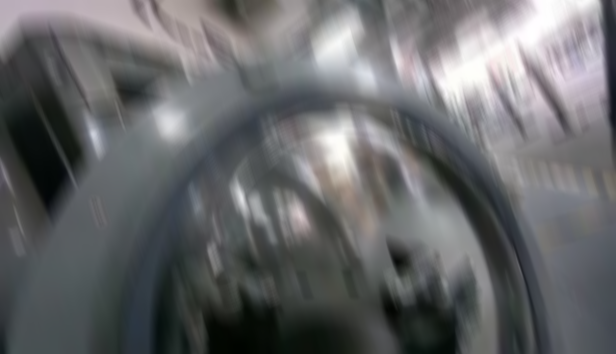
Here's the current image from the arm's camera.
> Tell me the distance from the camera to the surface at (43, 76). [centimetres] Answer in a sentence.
The distance between the camera and the surface at (43, 76) comes out to 35.9 cm.
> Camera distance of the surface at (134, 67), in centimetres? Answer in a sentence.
From where the picture was taken, the surface at (134, 67) is about 45.6 cm away.
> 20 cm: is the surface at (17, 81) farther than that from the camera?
yep
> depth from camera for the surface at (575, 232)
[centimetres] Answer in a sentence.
The surface at (575, 232) appears at a camera distance of 117.7 cm.
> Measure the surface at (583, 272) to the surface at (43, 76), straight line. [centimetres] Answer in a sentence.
The actual distance between the surface at (583, 272) and the surface at (43, 76) is close to 134.7 cm.
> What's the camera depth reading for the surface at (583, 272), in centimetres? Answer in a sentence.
By my estimate, the surface at (583, 272) is 95.5 cm from the camera.
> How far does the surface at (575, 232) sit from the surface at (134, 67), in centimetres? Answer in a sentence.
A string stretched from the surface at (134, 67) to the surface at (575, 232) would measure 149.4 cm.
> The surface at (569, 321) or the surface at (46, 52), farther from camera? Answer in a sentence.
Looking at the surface at (569, 321) and the surface at (46, 52), the one further back is the surface at (569, 321).
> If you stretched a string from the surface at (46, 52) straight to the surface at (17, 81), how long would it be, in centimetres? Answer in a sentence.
The straight-line distance between the surface at (46, 52) and the surface at (17, 81) is 5.1 cm.
